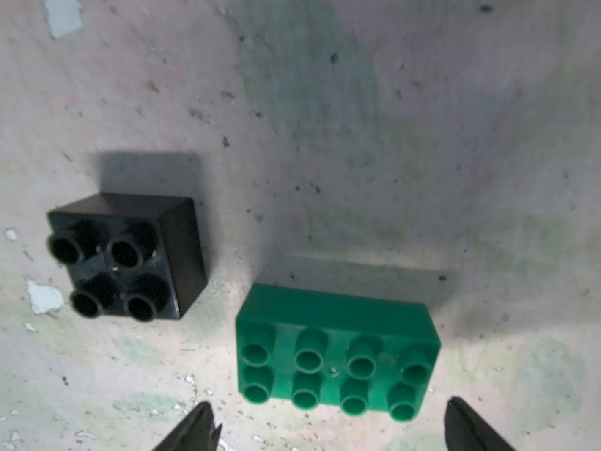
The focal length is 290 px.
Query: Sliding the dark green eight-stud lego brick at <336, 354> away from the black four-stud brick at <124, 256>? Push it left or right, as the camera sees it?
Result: right
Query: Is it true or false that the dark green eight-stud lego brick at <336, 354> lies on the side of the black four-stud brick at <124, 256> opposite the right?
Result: false
